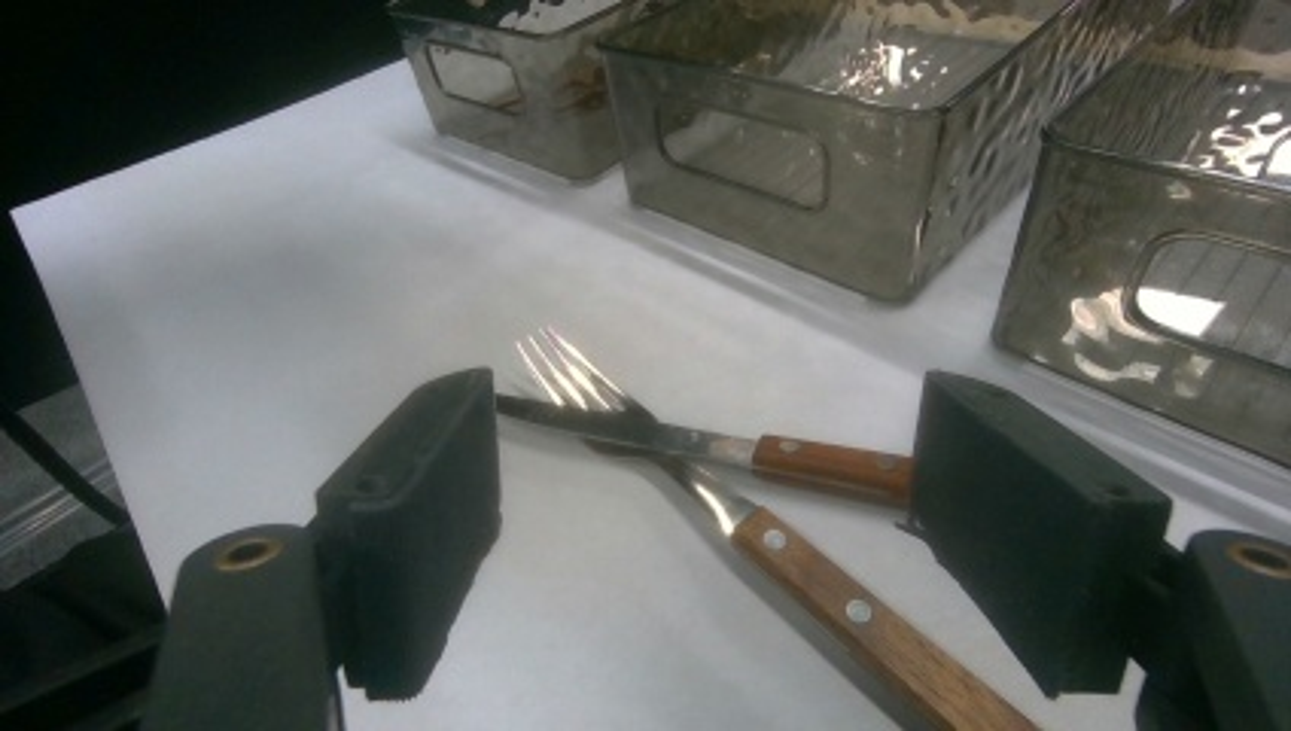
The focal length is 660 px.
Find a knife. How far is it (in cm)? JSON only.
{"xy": [854, 473], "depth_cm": 18.7}
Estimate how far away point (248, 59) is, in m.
0.658
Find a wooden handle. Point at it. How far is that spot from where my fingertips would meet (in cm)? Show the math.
Where the fingertips would meet: pixel (696, 404), depth ≈ 11.2 cm
Wooden handle: pixel (957, 702), depth ≈ 14.1 cm
Forward = object depth - fingertip depth = 14.1 - 11.2 = 2.9 cm
Right of the fingertips ≈ 5.8 cm
Down from the fingertips ≈ 6.6 cm
Total distance = sqrt(forward^2 + right^2 + down^2) = sqrt(2.9^2 + 5.8^2 + 6.6^2) = 9.3 cm
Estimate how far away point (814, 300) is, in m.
0.258
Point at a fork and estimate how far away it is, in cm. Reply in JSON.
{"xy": [911, 665], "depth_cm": 14.7}
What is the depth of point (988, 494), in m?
0.084
